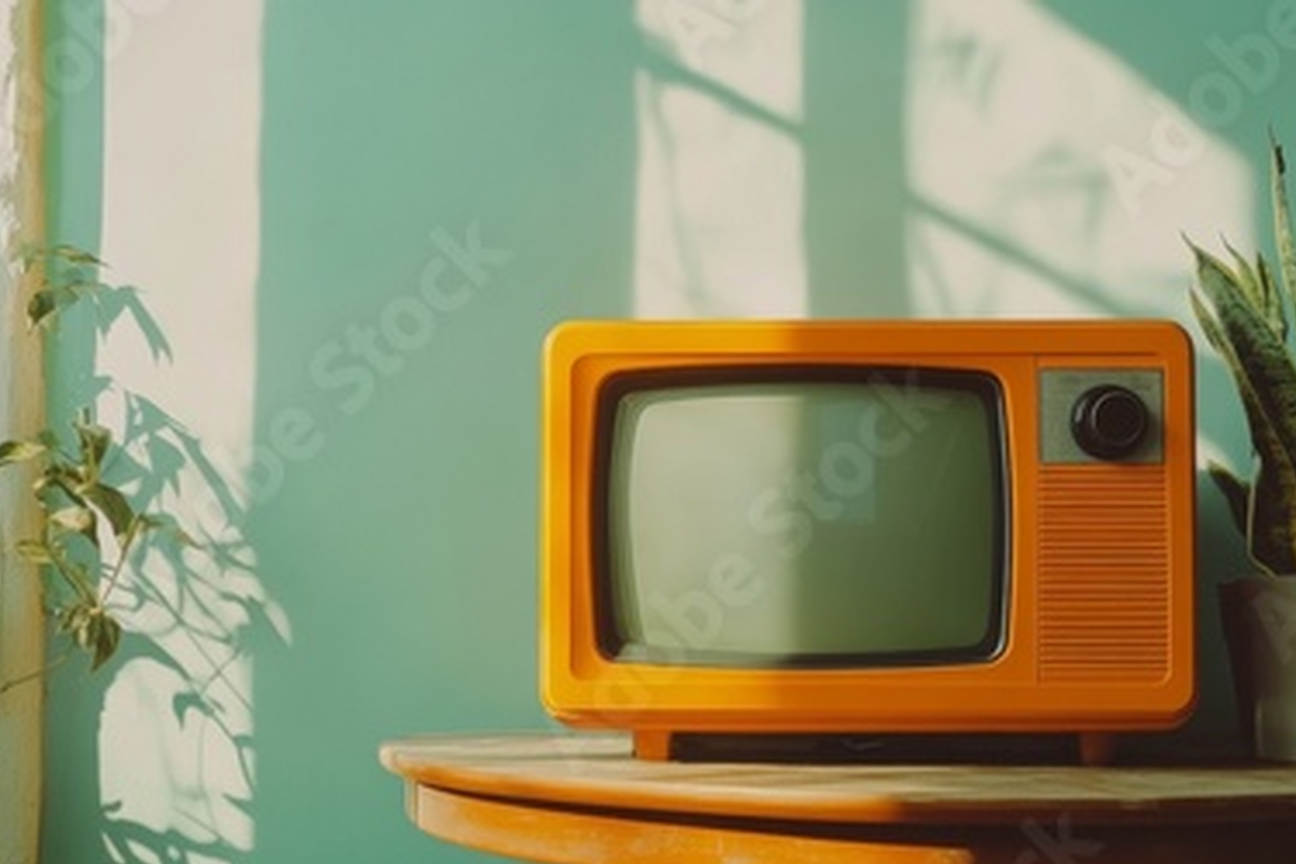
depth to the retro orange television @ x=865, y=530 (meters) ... 1.91
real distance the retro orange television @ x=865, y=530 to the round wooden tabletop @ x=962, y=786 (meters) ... 0.28
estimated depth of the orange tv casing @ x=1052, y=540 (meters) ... 1.85
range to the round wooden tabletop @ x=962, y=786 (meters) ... 1.69
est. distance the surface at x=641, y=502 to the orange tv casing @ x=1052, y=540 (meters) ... 0.30
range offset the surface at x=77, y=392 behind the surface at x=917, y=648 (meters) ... 0.39
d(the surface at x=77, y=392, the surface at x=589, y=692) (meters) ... 0.68
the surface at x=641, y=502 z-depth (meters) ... 1.90
